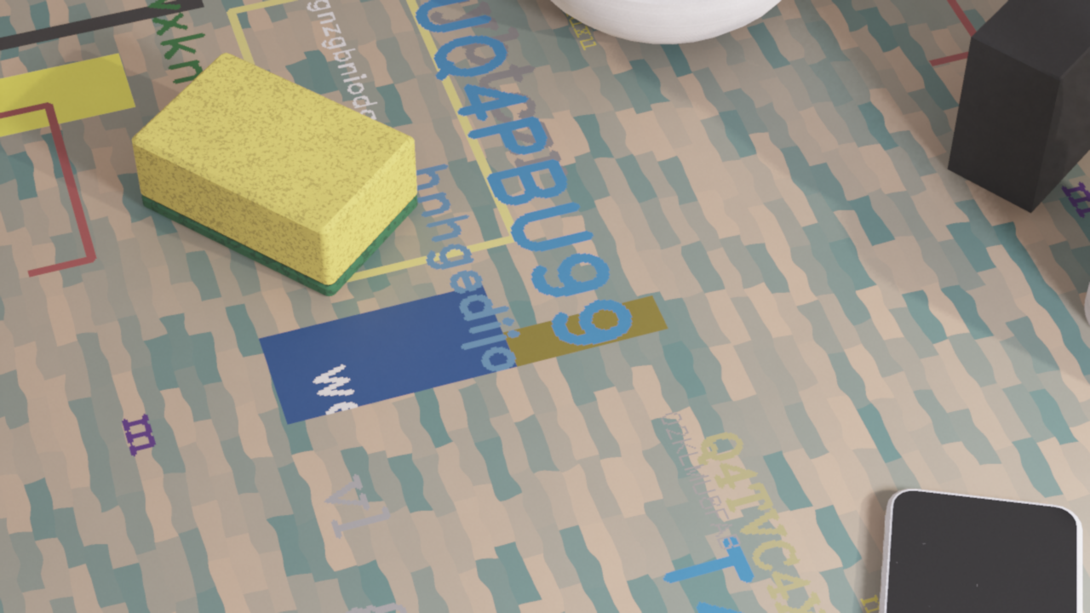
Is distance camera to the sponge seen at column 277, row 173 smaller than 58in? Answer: yes
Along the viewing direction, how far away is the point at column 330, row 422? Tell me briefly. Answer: The camera is separated from the point at column 330, row 422 by 35.9in.
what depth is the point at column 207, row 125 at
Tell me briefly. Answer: The distance between the lens and the point at column 207, row 125 is 37.9in.
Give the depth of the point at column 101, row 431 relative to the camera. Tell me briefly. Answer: The z-distance from the camera to the point at column 101, row 431 is 35.8in.
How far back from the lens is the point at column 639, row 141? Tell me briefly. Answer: Measured from the camera, the point at column 639, row 141 is 39.8in away.
